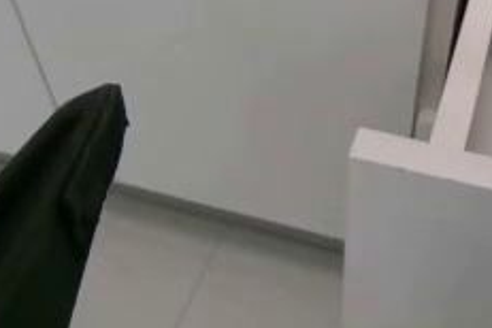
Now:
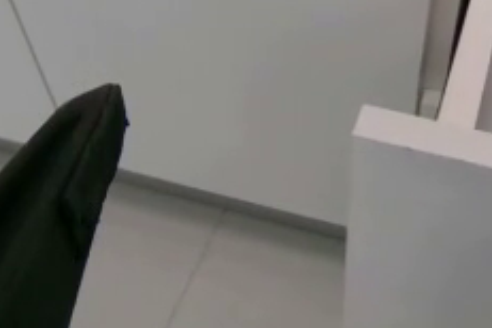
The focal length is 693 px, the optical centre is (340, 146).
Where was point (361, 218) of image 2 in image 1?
[357, 232]
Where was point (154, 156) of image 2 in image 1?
[154, 171]
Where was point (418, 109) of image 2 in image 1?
[413, 129]
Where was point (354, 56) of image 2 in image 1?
[352, 76]
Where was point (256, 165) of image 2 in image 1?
[257, 180]
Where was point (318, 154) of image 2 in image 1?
[317, 170]
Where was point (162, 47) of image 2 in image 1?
[166, 67]
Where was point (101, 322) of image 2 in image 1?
out of view
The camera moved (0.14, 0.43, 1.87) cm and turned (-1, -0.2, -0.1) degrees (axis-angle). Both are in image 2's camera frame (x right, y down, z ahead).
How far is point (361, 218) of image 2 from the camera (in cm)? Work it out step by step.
Same point in image 1: (357, 232)
Lens distortion: small
With the camera's turn undone = (357, 232) rotated by (1, 0.2, 0.1) degrees = (359, 220)
Shift in x = 359 − 361 = -2 px, too small to triangulate
Estimated depth ≈ 31.3 cm
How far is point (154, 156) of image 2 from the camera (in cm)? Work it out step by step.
Same point in image 1: (154, 171)
Lens distortion: small
With the camera's turn undone = (154, 171) rotated by (1, 0.2, 0.1) degrees = (157, 159)
Shift in x = 157 − 154 = 3 px, too small to triangulate
Estimated depth ≈ 72.5 cm
